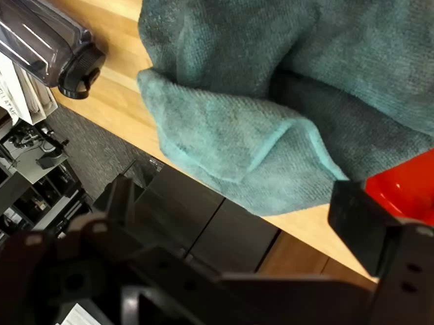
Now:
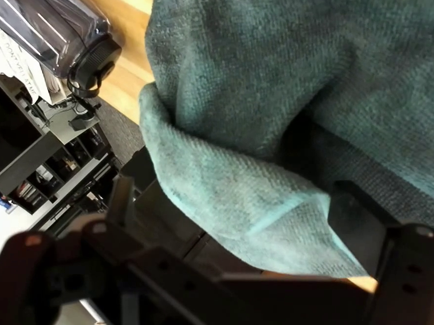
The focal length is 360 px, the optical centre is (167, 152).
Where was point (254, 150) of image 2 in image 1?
[249, 93]
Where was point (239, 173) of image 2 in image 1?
[238, 111]
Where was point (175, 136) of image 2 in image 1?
[181, 90]
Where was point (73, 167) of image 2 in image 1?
[43, 207]
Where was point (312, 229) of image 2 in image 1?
[302, 155]
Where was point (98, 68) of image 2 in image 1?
[85, 74]
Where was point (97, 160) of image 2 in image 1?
[68, 198]
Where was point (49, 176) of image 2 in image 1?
[18, 218]
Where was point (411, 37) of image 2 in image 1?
out of view
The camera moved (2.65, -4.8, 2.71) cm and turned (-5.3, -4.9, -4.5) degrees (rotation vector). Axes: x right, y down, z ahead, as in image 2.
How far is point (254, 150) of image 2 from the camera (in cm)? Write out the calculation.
Match in image 1: (249, 93)
Lens distortion: small
With the camera's turn undone = (249, 93) rotated by (5.3, 4.9, 4.5) degrees = (290, 65)
Parallax in y = 65 - 150 = -85 px
Pixels from centre = 65 - 152 = -87 px
Depth = (focal length × move down - pixels from centre × move ahead) / parallax = (360 × (-4.8) - (-87) × 2.71) / (-85) = (-1728 - (-235.77)) / (-85) = -1492.23 / (-85) = 17.6 cm
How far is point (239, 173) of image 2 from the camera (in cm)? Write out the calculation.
Match in image 1: (238, 111)
Lens distortion: small
With the camera's turn undone = (238, 111) rotated by (5.3, 4.9, 4.5) degrees = (276, 83)
Parallax in y = 83 - 173 = -90 px
Pixels from centre = 83 - 152 = -69 px
Depth = (focal length × move down - pixels from centre × move ahead) / parallax = (360 × (-4.8) - (-69) × 2.71) / (-90) = (-1728 - (-186.99)) / (-90) = -1541.01 / (-90) = 17.1 cm
